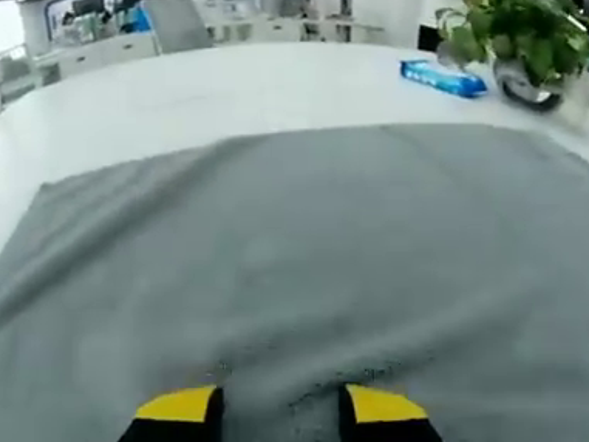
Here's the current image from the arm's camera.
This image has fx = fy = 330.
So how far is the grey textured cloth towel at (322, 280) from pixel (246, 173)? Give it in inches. The distance is about 4.7 inches.
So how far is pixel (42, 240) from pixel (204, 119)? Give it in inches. The distance is about 9.5 inches.
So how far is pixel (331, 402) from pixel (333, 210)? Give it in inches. The distance is about 4.9 inches.
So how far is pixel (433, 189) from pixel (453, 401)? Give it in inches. The distance is about 6.7 inches.
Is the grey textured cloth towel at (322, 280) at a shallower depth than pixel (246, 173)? Yes
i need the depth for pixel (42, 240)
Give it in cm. 18.9 centimetres.
